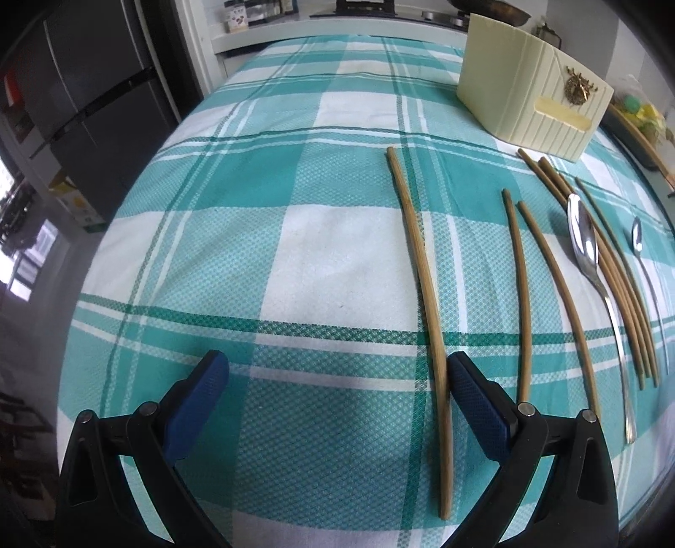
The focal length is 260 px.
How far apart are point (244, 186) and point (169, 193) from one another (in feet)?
0.230

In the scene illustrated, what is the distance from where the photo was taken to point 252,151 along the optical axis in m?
0.186

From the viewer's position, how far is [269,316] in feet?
0.401

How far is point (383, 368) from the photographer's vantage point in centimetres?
10.9

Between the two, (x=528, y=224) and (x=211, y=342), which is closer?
(x=211, y=342)

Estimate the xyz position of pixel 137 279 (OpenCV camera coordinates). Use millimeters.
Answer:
(-130, 0, 135)

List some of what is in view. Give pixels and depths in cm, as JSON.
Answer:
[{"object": "checked tablecloth", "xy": [236, 260], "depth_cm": 13.8}]

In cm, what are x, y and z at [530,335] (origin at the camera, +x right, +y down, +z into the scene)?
(10.2, 3.0, 10.7)

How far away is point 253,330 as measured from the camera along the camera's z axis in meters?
0.119

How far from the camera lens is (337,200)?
15.5cm

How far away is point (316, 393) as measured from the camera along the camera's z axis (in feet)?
0.346

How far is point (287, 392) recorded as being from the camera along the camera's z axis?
0.106 meters

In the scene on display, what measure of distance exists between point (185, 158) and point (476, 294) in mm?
252

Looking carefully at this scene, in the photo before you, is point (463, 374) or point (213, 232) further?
point (213, 232)

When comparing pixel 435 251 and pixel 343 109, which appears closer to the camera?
pixel 435 251

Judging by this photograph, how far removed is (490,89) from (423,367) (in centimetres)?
25.7

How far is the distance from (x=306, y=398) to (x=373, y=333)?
0.042 metres

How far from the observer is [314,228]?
0.477 feet
